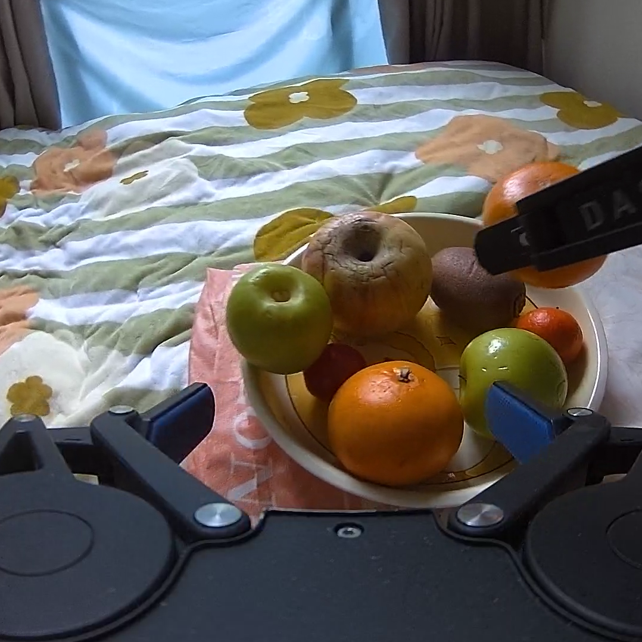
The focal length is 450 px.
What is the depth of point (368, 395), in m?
0.18
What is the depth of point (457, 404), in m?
0.18
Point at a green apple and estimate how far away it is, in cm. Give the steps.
Pixel: (277, 309)
Opposite edges: (232, 291), (325, 345)
Apparent size = √((325 − 232)² + (345 − 291)²) = 108 px
True size ≈ 5.1 cm
Depth = focal length × true size / apparent size = 450 × 5.1 / 108 = 21.2 cm
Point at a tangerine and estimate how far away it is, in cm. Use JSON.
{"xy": [396, 419], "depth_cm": 17.3}
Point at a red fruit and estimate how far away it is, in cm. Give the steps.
Pixel: (340, 360)
Opposite edges: (310, 391), (353, 348)
Apparent size = √((353 − 310)² + (391 − 348)²) = 61 px
True size ≈ 3.2 cm
Depth = focal length × true size / apparent size = 450 × 3.2 / 61 = 23.6 cm
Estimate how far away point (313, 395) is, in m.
0.23
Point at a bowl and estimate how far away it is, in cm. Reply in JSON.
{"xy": [290, 422], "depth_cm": 21.2}
